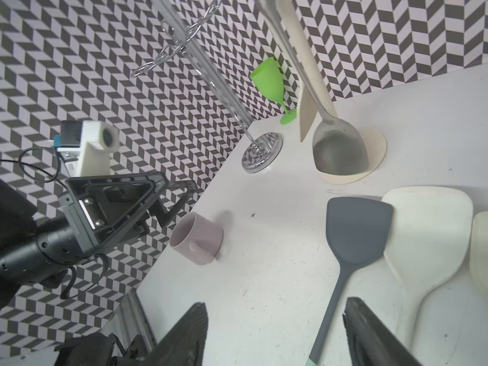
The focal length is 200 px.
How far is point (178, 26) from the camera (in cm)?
66.1
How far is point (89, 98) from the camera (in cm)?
55.6
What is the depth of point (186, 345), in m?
0.07
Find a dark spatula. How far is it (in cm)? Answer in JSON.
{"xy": [358, 228], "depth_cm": 28.7}
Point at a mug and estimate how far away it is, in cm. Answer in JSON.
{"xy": [198, 237], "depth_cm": 45.5}
